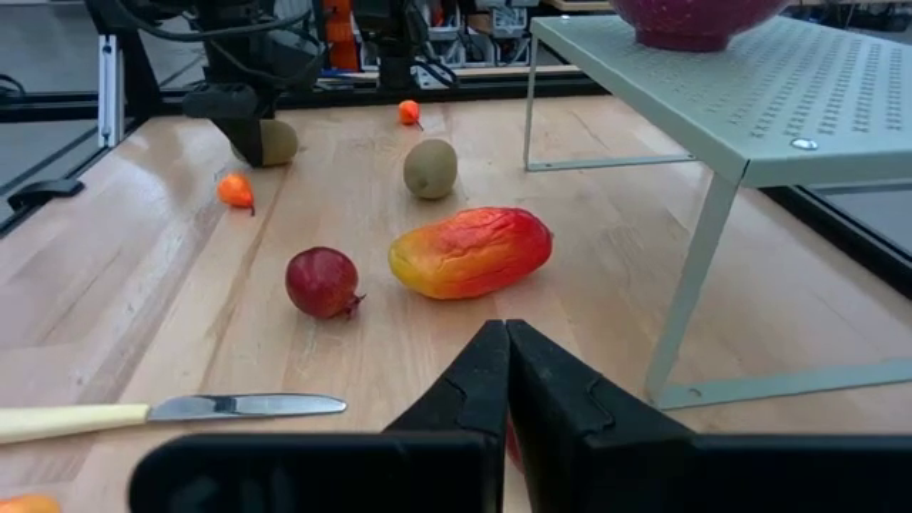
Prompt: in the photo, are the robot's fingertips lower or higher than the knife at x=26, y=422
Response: The robot's fingertips are higher in the photo.

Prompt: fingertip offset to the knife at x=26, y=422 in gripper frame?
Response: Move the gripper 24.7 centimeters to the left, 11.6 centimeters down and 10.4 centimeters forward.

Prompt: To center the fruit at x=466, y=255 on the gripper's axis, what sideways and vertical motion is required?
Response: The sideways and vertical offset from the gripper's axis to the fruit at x=466, y=255 is 0.6 centimeters to the left and 5.5 centimeters down.

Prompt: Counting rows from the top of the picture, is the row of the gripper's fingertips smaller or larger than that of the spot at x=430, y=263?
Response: The row number is larger for the gripper's fingertips.

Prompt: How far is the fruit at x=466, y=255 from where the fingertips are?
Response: It's 21.0 centimeters.

